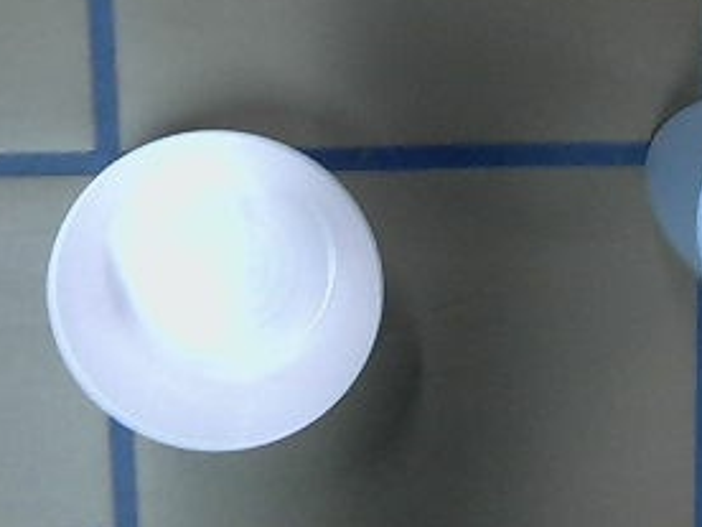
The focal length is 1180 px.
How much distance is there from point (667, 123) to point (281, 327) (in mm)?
171

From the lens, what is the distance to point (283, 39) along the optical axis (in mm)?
450

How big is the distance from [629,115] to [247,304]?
6.62 inches

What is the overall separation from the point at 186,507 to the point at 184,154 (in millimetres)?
149

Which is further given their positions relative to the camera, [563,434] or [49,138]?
[563,434]

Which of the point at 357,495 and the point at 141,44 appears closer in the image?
the point at 141,44

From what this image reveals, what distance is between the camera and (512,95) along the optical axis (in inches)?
17.96

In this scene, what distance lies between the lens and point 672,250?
472 millimetres

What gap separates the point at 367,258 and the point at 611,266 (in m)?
0.108

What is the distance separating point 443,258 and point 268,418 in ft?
0.304

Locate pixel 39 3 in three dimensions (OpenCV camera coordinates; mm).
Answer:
(-120, -100, 447)

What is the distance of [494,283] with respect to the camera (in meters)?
0.474

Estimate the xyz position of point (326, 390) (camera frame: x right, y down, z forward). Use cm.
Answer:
(-0.9, 4.6, 44.3)

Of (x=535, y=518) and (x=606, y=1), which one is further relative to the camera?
(x=535, y=518)

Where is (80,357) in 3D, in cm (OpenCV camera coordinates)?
(-9.8, 3.4, 43.8)

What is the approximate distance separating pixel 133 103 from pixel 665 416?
24.9 cm

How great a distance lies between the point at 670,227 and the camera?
16.26 inches

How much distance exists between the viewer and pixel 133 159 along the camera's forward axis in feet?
1.401

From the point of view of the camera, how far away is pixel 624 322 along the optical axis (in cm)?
47.9

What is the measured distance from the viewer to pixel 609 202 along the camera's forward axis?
1.532 ft

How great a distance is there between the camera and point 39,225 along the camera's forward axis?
468 millimetres
